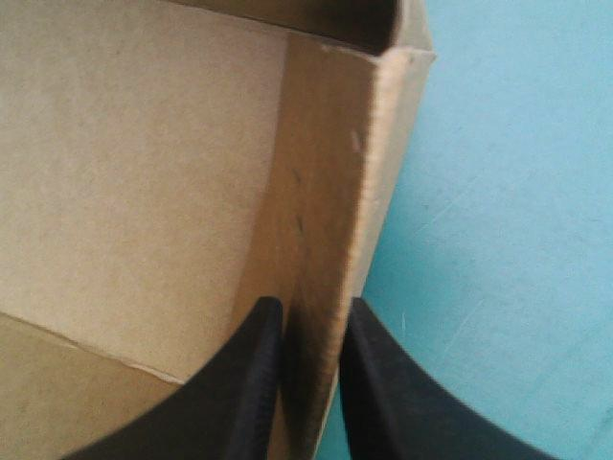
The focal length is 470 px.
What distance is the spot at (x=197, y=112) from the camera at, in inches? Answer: roughly 9 inches
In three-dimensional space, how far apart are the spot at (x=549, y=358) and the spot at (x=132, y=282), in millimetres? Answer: roughly 198 millimetres
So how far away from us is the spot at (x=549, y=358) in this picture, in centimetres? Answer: roughly 21 centimetres
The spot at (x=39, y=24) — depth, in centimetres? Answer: roughly 22 centimetres
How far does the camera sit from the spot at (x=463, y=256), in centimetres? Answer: roughly 22 centimetres
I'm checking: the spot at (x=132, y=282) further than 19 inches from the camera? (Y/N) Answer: N
